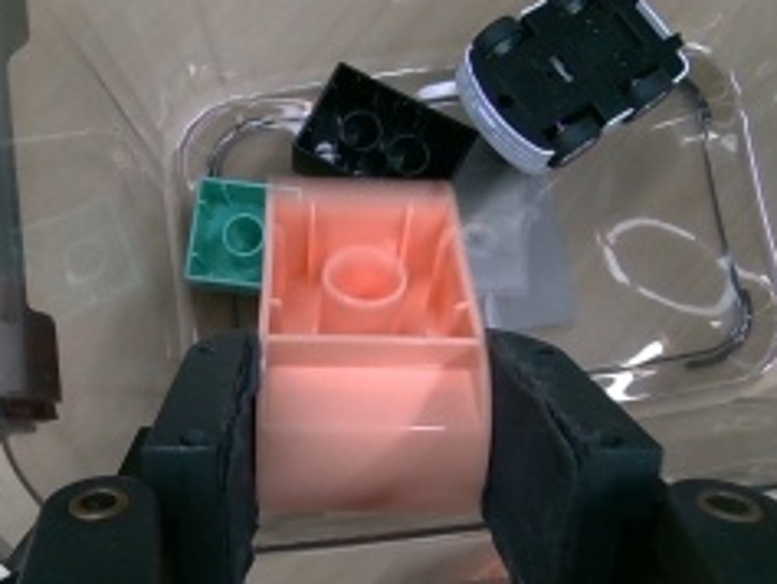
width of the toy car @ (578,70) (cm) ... 4.1
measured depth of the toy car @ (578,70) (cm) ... 19.8
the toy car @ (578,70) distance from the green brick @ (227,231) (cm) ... 11.0
